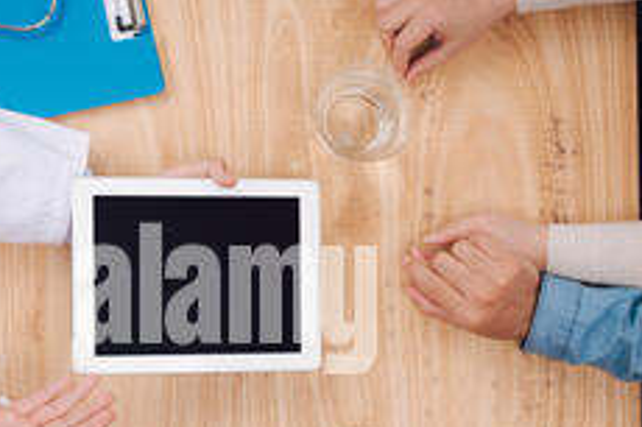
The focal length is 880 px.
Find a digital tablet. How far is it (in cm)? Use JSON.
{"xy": [193, 277], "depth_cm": 80.8}
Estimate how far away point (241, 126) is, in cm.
93.4
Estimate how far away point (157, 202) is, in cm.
80.7
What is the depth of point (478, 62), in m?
0.944
